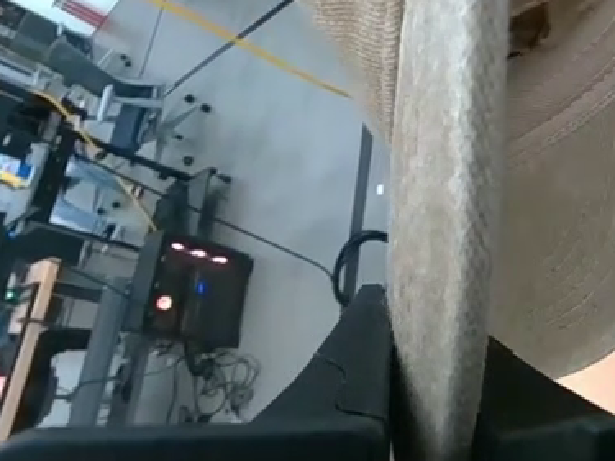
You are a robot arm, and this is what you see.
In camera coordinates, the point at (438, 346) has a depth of 7.0 cm.
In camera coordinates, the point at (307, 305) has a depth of 226.7 cm.
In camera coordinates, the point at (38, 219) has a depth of 259.7 cm.
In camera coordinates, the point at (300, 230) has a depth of 249.2 cm.
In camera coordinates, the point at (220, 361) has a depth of 266.8 cm.
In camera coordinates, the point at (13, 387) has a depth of 225.4 cm.
